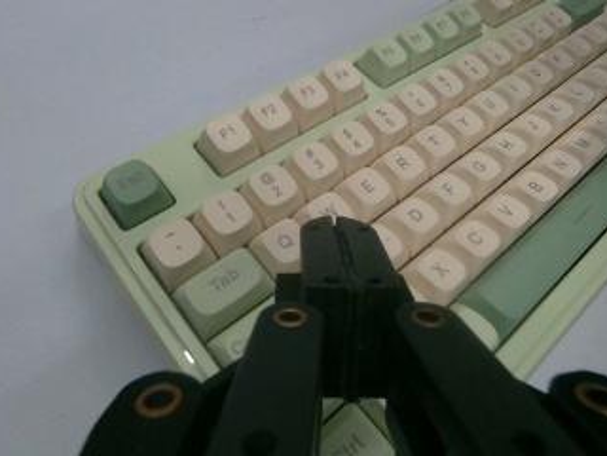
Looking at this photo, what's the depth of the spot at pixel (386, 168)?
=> 15.4 centimetres
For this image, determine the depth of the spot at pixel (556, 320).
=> 13.4 centimetres
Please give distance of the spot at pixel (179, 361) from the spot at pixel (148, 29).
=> 21.3 centimetres
